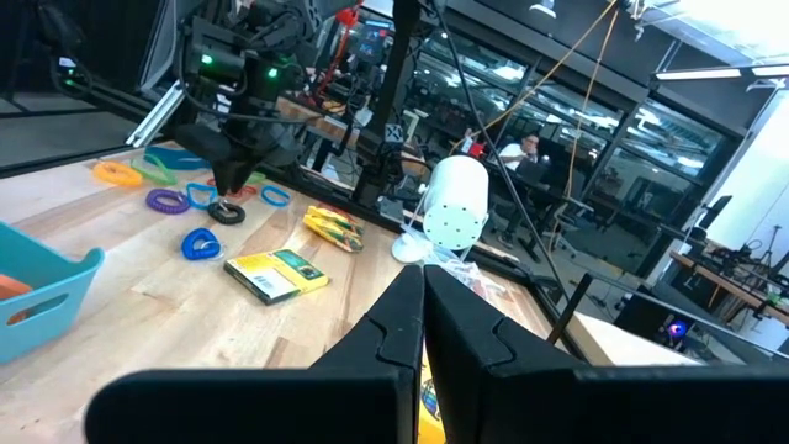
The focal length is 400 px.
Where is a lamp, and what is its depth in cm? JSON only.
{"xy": [453, 204], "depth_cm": 61.6}
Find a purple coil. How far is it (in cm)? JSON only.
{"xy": [157, 195], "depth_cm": 50.7}
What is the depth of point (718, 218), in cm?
358.4
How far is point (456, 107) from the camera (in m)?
3.83
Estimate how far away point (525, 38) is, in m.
3.65
